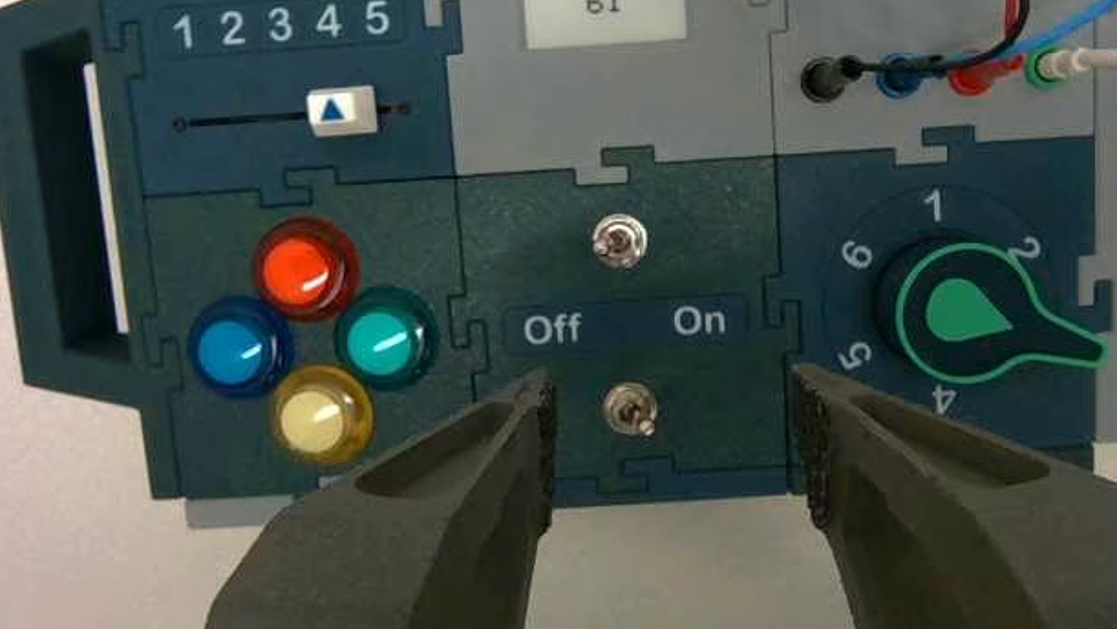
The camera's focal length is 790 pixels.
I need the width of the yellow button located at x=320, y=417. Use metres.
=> 0.030 metres
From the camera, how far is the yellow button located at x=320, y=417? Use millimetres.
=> 246 millimetres
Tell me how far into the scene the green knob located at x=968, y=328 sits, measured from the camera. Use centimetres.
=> 22.8 centimetres
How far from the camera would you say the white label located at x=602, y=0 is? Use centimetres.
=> 24.1 centimetres
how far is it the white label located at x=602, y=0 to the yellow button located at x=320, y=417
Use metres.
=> 0.156 metres
